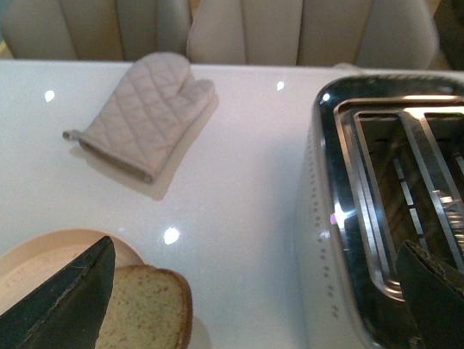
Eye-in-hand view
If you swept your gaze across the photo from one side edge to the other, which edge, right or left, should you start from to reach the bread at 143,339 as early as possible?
left
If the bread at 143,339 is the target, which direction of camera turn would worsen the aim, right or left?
right
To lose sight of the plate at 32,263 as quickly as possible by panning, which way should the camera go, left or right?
right
